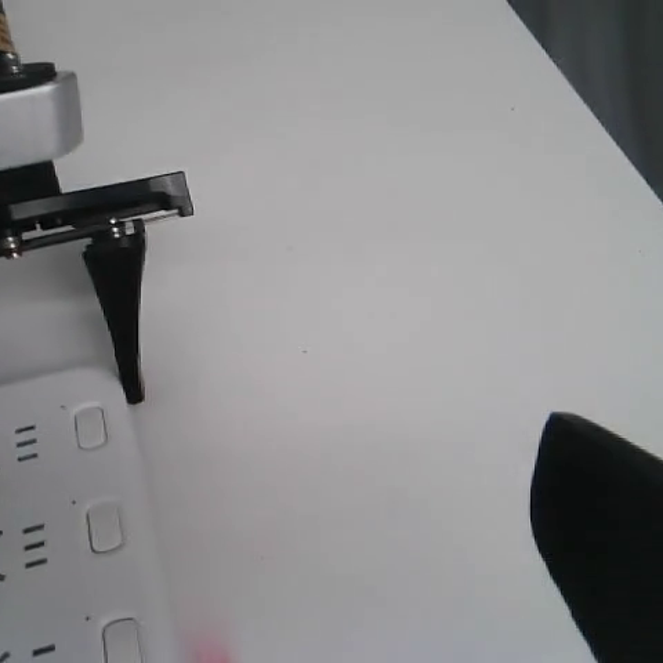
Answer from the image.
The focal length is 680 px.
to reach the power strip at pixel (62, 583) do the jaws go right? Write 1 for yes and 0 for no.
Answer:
0
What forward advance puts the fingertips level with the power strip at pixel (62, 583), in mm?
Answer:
96 mm.
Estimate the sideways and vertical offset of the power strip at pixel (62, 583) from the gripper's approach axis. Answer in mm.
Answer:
Left 69 mm and down 107 mm.
